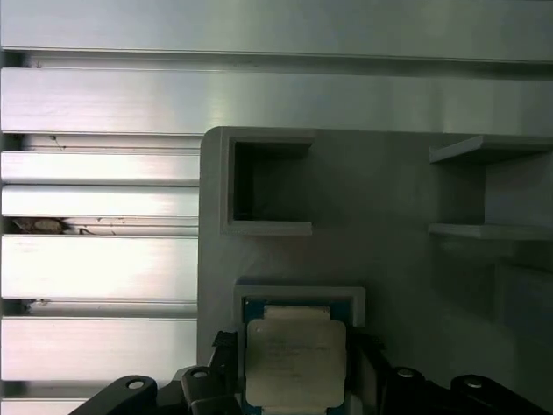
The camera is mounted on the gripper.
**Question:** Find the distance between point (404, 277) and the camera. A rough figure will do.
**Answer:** Around 16 cm.

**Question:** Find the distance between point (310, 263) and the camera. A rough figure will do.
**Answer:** Around 16 cm.

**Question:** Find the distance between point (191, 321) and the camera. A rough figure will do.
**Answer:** Around 17 cm.

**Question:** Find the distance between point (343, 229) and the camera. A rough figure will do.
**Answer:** Around 16 cm.

